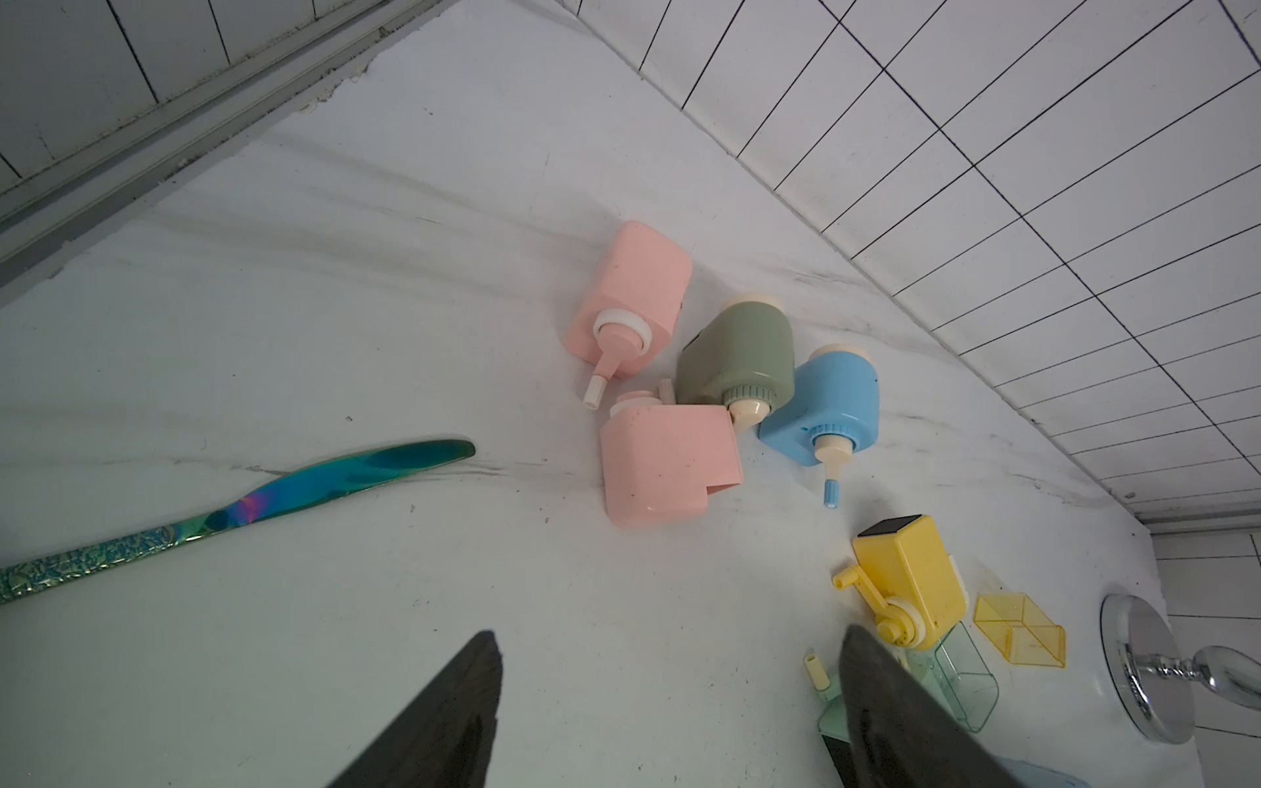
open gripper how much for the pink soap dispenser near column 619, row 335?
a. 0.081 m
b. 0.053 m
b.

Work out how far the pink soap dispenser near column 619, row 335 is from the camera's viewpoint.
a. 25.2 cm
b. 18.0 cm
a.

